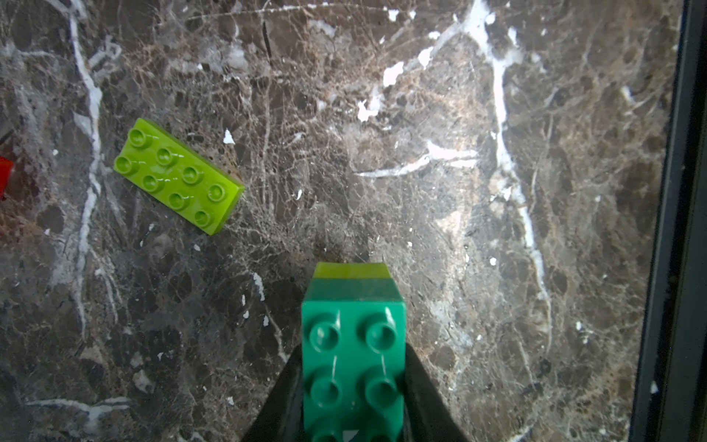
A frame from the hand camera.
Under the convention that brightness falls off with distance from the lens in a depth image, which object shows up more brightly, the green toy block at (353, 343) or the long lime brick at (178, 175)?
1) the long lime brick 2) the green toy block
2) the green toy block
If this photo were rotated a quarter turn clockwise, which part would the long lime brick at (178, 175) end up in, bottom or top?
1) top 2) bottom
1) top
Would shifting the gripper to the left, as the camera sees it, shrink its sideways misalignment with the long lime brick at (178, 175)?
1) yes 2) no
1) yes
